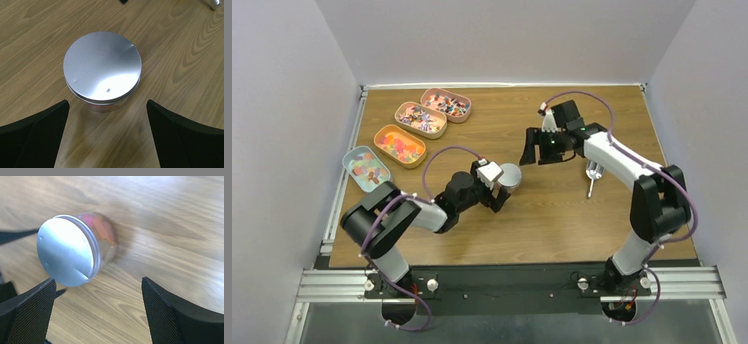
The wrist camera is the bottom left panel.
how far forward must the claw go to be level with the lidded round jar near (x=67, y=257)
Answer in cm. Round it.
=> 5
side-to-side offset of the lidded round jar near (x=67, y=257) from fingertips
Answer in cm. Round it. Count right as positive.
=> -4
